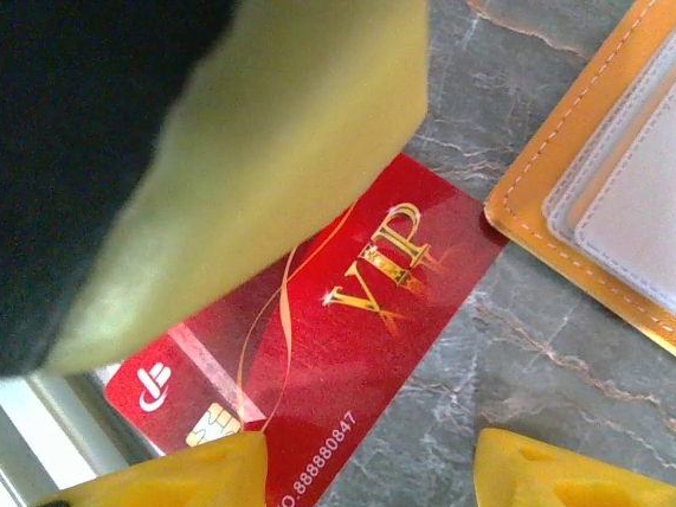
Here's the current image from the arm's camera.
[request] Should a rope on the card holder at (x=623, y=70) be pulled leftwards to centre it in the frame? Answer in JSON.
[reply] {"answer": "yes"}
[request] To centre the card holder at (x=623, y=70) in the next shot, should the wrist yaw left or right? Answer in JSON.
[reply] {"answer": "right"}
